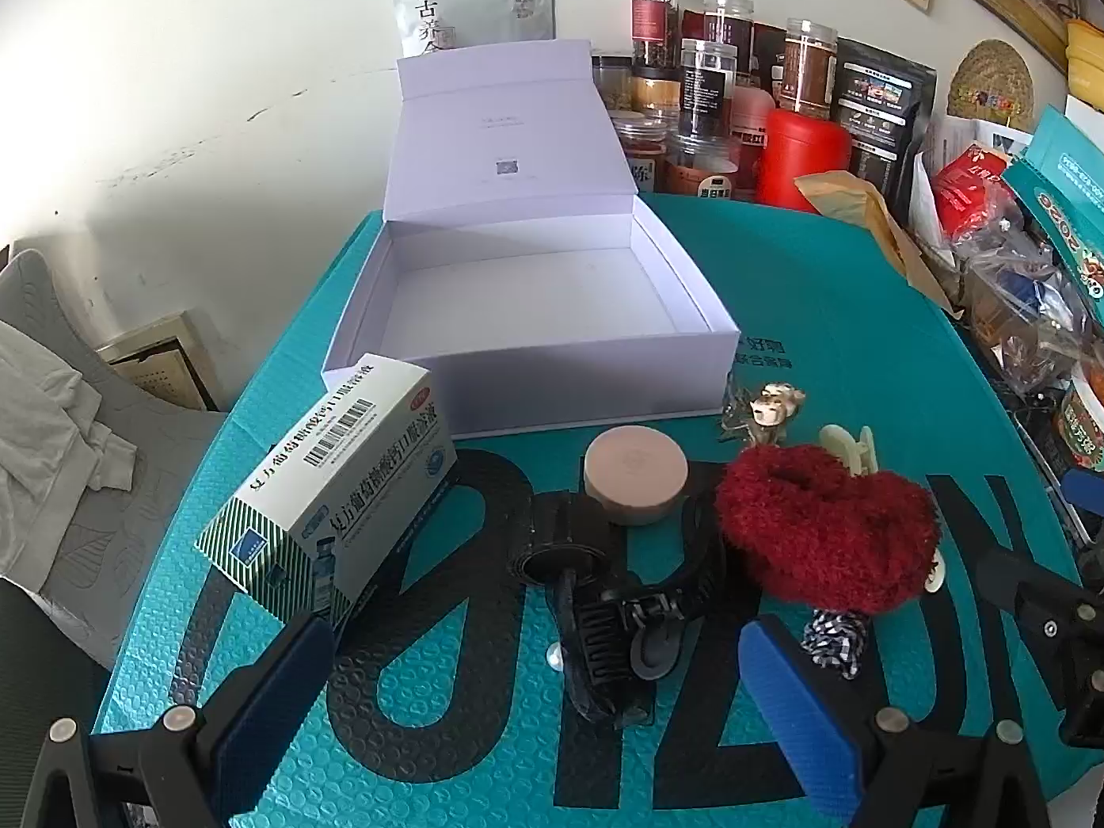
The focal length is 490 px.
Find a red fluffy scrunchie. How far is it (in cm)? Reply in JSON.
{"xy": [821, 528], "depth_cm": 16.5}
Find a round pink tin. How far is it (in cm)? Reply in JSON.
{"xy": [637, 476], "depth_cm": 23.0}
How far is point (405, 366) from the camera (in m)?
0.21
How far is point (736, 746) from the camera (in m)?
0.16
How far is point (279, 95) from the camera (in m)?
0.44
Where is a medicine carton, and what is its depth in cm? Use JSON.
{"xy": [339, 487], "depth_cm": 17.6}
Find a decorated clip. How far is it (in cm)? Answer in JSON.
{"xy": [767, 408], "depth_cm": 22.6}
